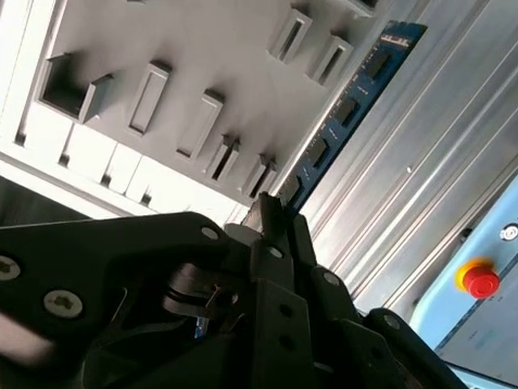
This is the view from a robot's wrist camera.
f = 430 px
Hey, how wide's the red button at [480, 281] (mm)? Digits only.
30
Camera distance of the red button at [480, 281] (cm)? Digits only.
38.4
